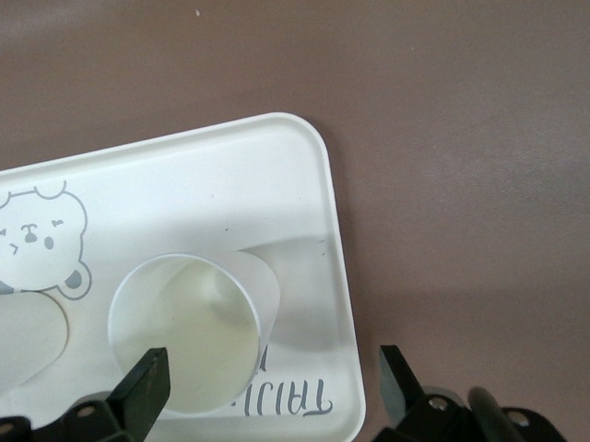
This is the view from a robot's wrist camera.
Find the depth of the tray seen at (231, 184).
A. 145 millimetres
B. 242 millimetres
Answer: B
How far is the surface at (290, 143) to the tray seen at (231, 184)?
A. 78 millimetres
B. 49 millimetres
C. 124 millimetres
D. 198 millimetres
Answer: B
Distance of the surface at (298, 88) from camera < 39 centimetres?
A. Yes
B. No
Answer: A
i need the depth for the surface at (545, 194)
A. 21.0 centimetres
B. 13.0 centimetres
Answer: A
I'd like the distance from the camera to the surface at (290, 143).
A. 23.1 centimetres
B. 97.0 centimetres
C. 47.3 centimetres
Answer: A
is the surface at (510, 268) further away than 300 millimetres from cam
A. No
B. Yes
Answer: A
